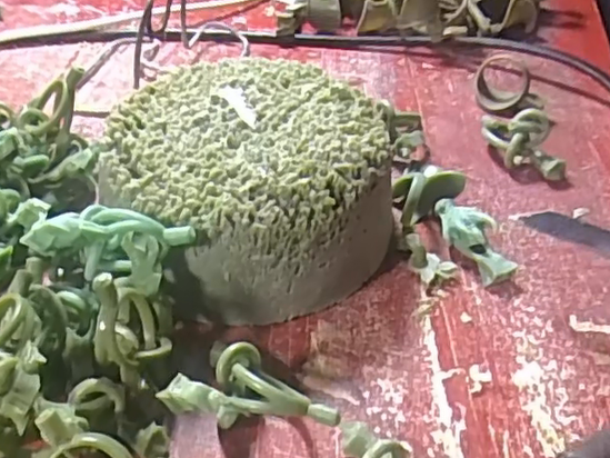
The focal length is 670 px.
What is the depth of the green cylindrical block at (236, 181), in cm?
24.6
